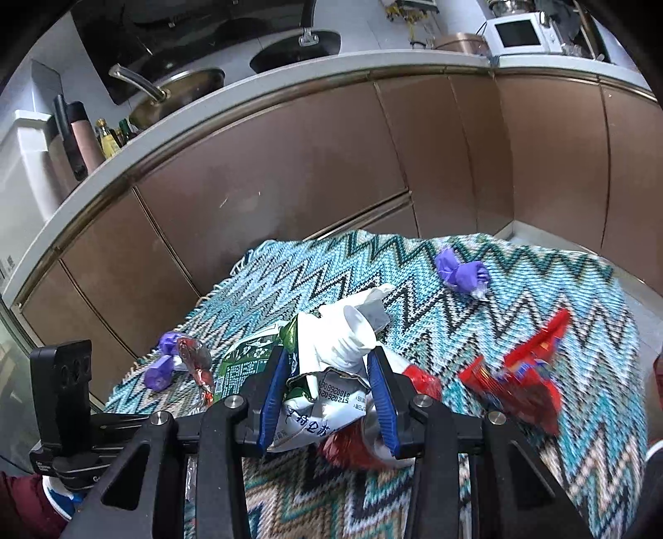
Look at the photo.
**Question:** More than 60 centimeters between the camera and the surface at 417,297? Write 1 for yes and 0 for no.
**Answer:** 0

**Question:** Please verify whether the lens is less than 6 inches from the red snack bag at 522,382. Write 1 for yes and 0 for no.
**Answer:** 1

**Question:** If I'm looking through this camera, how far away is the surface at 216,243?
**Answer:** 48.9 centimeters

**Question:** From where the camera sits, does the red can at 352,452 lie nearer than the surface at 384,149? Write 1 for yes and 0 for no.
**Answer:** 1

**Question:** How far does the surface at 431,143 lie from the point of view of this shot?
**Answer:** 58.3 centimeters

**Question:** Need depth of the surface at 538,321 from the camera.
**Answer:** 16.9 centimeters

